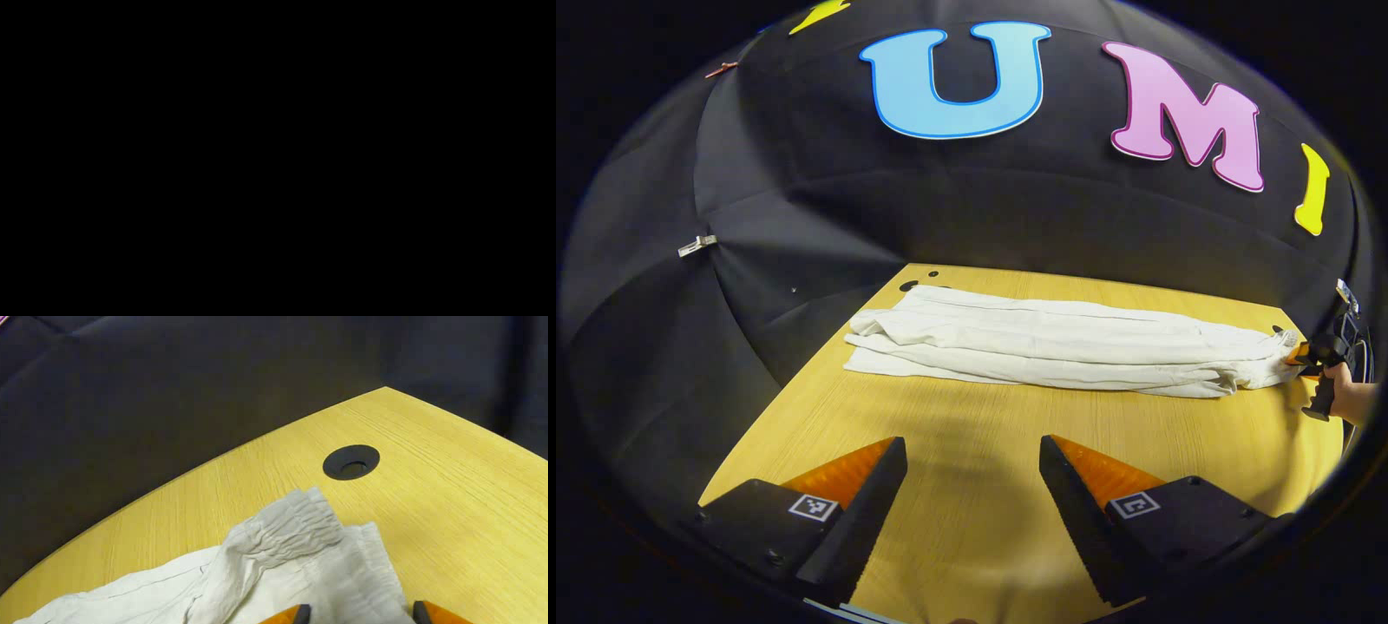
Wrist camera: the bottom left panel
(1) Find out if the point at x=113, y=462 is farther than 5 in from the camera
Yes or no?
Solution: Yes
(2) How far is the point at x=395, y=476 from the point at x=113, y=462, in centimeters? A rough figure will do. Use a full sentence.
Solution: In the real scene, the point at x=395, y=476 and the point at x=113, y=462 are separated by 30 cm, point to point.
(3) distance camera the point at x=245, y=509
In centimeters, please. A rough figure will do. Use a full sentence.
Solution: The point at x=245, y=509 sits 26 cm from the camera.
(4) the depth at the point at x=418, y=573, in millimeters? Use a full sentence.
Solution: Looking through the camera, the point at x=418, y=573 is about 140 mm away.
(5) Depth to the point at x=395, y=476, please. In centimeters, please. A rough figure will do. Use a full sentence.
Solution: The point at x=395, y=476 sits 22 cm from the camera.
